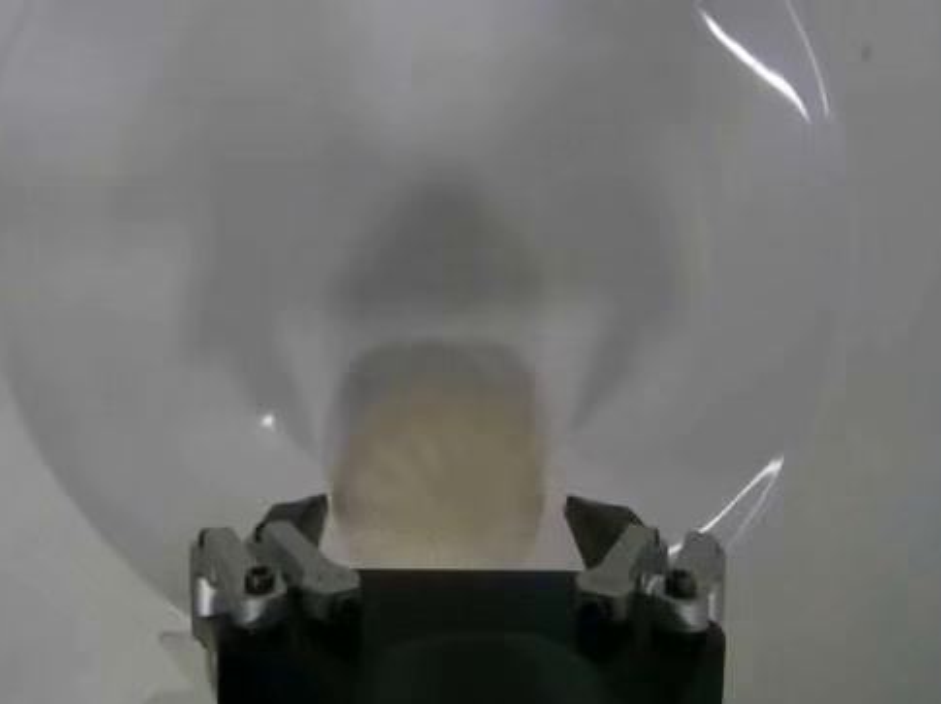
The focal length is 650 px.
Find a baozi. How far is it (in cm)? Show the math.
Pixel: (437, 456)
Endpoints: (330, 453), (542, 453)
Apparent size = 542 - 330 = 212 px
Actual size ≈ 8.5 cm
Distance = focal length × actual size / apparent size = 650 × 8.5 / 212 = 26.1 cm
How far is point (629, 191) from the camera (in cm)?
25.4
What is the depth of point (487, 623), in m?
0.15
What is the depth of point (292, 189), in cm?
24.0
